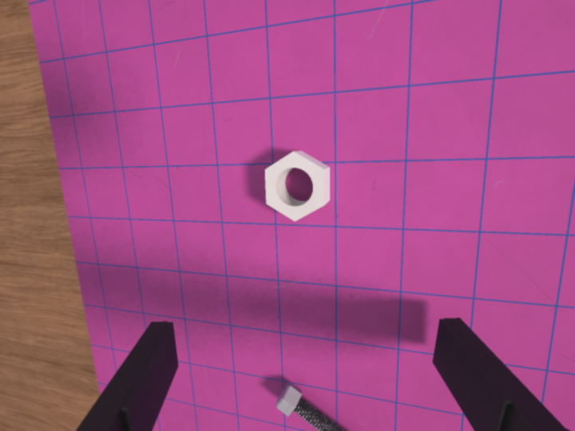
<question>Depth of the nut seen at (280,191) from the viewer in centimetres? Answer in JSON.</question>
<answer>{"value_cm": 14.1}</answer>
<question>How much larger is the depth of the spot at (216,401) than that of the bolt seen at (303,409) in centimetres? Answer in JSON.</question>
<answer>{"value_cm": 2.8}</answer>
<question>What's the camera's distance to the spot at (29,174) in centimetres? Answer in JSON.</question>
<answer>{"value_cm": 102.9}</answer>
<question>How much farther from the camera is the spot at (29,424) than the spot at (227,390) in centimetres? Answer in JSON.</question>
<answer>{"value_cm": 114.3}</answer>
